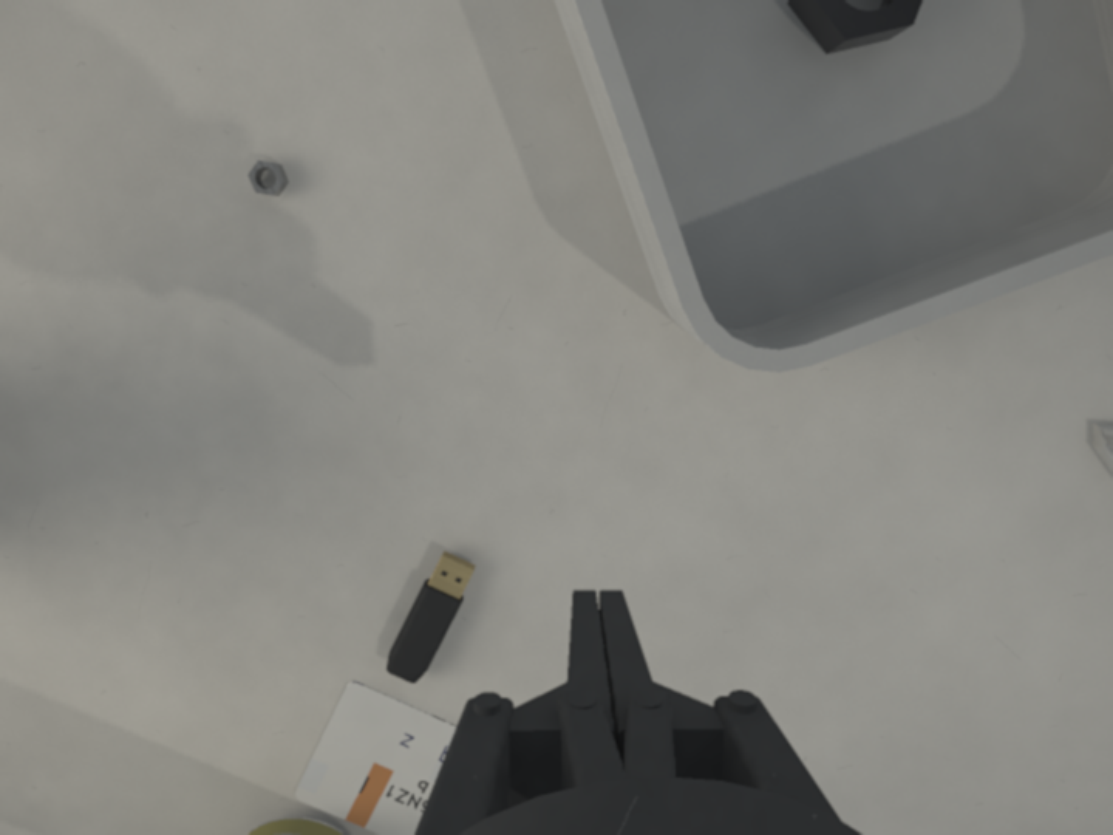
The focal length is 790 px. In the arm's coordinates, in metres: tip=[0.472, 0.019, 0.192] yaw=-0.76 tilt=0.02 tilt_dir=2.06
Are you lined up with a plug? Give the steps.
Plug: at (430, 619)
Spot straight below the gripper: (586, 489)
Offset right in the picture ≈ -0.053 m
Offset up in the picture ≈ -0.045 m
Picture right, in the arm's axes = (cos(yaw), sin(yaw)) = (cos(-0.76), sin(-0.76)) = (0.725, -0.689)
Picture up, in the arm's axes = (-sin(yaw), cos(yaw)) = (0.689, 0.725)
Move = offset right * picture right + offset up * picture up = -0.053 * (0.725, -0.689) + (-0.045) * (0.689, 0.725) = (-0.069, 0.004) m
Goal = tip + move = (0.472, 0.019) + (-0.069, 0.004) = (0.403, 0.023) m
Length of the move = sqrt((-0.069)^2 + 0.004^2) = 0.069 m
Lined up (within 0.02 m)? 0.069 >= 0.02, so no
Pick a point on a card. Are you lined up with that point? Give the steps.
Card: at (376, 761)
Spot straight below the gripper: (586, 489)
Offset right in the picture ≈ -0.076 m
Offset up in the picture ≈ -0.104 m
Picture right, in the arm's axes = (cos(yaw), sin(yaw)) = (cos(-0.76), sin(-0.76)) = (0.725, -0.689)
Picture up, in the arm's axes = (-sin(yaw), cos(yaw)) = (0.689, 0.725)
Move = offset right * picture right + offset up * picture up = -0.076 * (0.725, -0.689) + (-0.104) * (0.689, 0.725) = (-0.127, -0.023) m
Goal = tip + move = (0.472, 0.019) + (-0.127, -0.023) = (0.345, -0.004) m
Length of the move = sqrt((-0.127)^2 + (-0.023)^2) = 0.129 m
Lined up (within 0.02 m)? 0.129 >= 0.02, so no
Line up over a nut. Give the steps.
Nut: at (257, 178)
Spot straight below the gripper: (586, 489)
Offset right in the picture ≈ -0.101 m
Offset up in the picture ≈ 0.100 m
Picture right, in the arm's axes = (cos(yaw), sin(yaw)) = (cos(-0.76), sin(-0.76)) = (0.725, -0.689)
Picture up, in the arm's axes = (-sin(yaw), cos(yaw)) = (0.689, 0.725)
Move = offset right * picture right + offset up * picture up = -0.101 * (0.725, -0.689) + 0.100 * (0.689, 0.725) = (-0.004, 0.142) m
Goal = tip + move = (0.472, 0.019) + (-0.004, 0.142) = (0.468, 0.161) m
Length of the move = sqrt((-0.004)^2 + 0.142^2) = 0.142 m
Lined up to begin with (within 0.02 m)? 0.142 >= 0.02, so no
